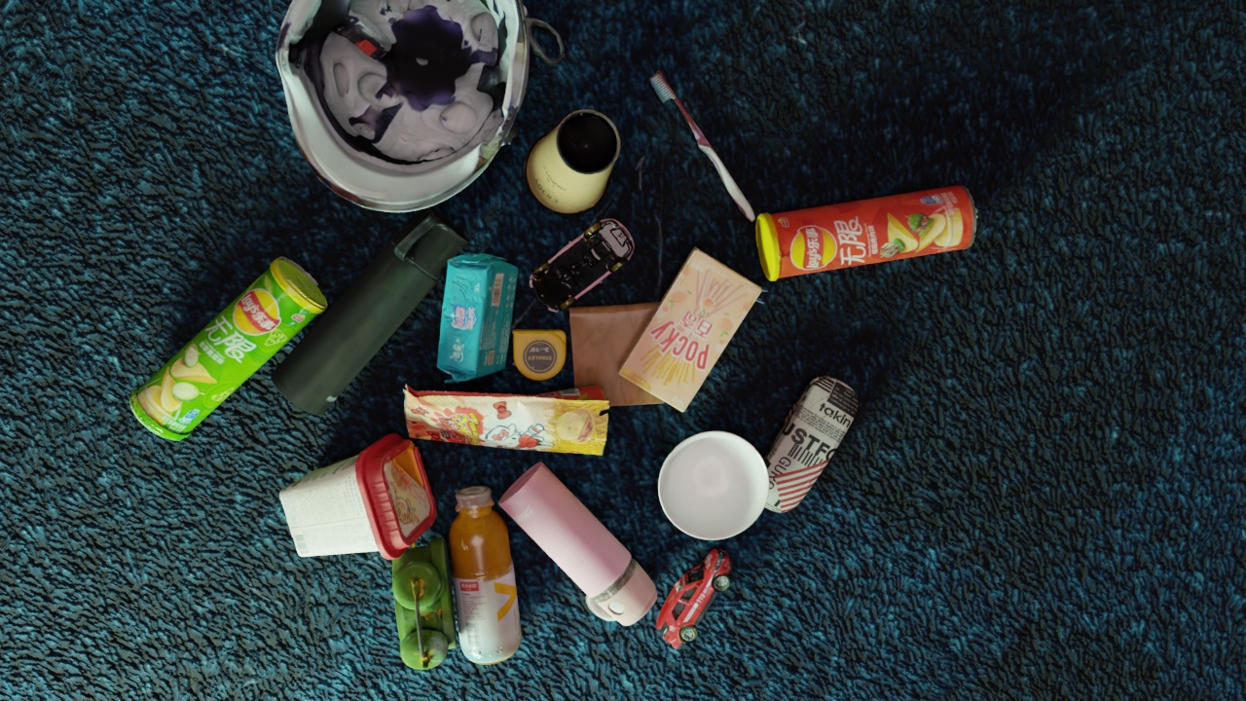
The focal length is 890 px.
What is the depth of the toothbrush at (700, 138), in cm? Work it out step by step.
Edges: (653, 74), (755, 220)
True size across the line of sight ≈ 18.9 cm
Apparent size = √((755 − 653)² + (220 − 74)²) = 178 px
Distance = focal length × true size ÷ apparent size = 890 × 18.9 ÷ 178 = 94.5 cm
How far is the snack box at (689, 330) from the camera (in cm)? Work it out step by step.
Edges: (729, 267), (650, 394)
True size across the line of sight ≈ 15.9 cm
Apparent size = √((729 − 650)² + (394 − 267)²) = 150 px
Distance = focal length × true size ÷ apparent size = 890 × 15.9 ÷ 150 = 94.3 cm
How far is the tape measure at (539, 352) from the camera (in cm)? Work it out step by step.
Edges: (512, 354), (566, 354)
True size across the line of sight ≈ 5.8 cm
Apparent size = 566 − 512 = 54 px
Distance = focal length × true size ÷ apparent size = 890 × 5.8 ÷ 54 = 95.6 cm
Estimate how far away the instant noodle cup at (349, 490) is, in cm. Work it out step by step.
Edges: (293, 543), (427, 478)
True size across the line of sight ≈ 15.6 cm
Apparent size = √((427 − 293)² + (543 − 478)²) = 149 px
Distance = focal length × true size ÷ apparent size = 890 × 15.6 ÷ 149 = 93.2 cm
